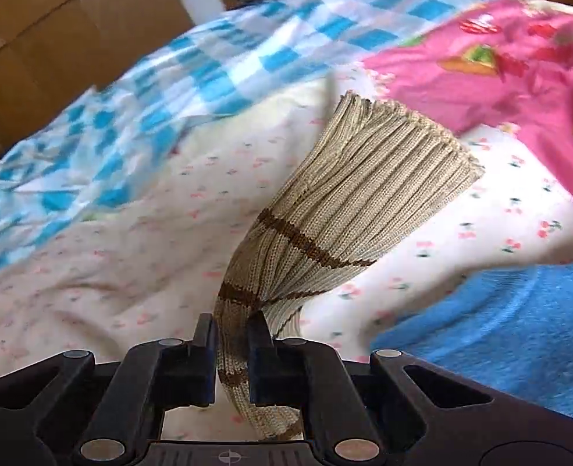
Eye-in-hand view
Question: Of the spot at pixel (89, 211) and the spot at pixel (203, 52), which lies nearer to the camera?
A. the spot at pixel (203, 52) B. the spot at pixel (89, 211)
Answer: B.

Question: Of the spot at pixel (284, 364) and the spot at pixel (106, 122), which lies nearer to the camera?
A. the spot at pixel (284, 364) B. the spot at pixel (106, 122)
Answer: A.

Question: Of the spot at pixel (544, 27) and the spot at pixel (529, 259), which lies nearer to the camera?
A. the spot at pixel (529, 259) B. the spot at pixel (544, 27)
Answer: A.

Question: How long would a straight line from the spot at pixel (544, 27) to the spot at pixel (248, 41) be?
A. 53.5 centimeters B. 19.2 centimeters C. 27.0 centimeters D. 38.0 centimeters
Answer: A.

